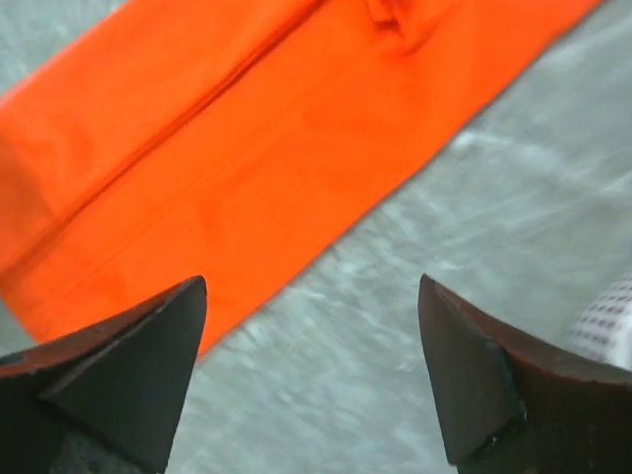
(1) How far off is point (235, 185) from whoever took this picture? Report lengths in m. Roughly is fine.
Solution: Its depth is about 0.32 metres.
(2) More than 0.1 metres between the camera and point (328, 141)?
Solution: yes
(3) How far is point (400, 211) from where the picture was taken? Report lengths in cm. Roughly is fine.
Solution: Depth: 33 centimetres.
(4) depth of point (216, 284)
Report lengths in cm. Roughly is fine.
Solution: It's about 31 centimetres away.
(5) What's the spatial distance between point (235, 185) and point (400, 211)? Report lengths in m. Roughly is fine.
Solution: Roughly 0.13 metres.
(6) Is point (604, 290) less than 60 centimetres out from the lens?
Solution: yes
